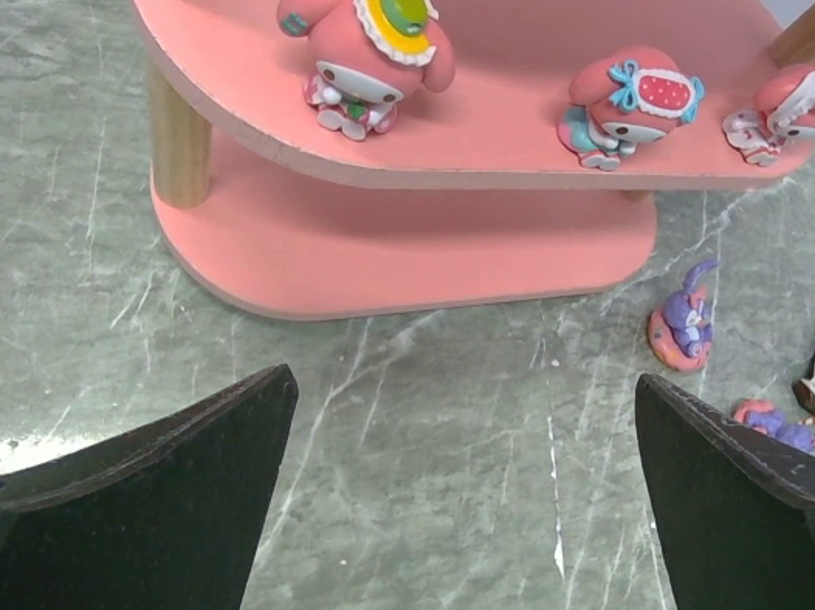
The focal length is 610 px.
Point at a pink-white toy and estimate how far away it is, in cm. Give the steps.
Position in the image: (380, 47)
Edge pixels: (316, 67), (439, 24)
Apparent size = sqrt((439 - 316)**2 + (67 - 24)**2) = 130 px
True size ~ 4.3 cm
Depth = focal length * true size / apparent size = 610 * 4.3 / 130 = 20.2 cm
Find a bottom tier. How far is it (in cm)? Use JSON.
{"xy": [290, 245], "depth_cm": 38.5}
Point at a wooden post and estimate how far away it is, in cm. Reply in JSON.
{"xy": [795, 44], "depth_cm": 38.1}
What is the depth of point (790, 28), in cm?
38.3
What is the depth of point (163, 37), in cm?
21.6
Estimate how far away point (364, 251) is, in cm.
40.6
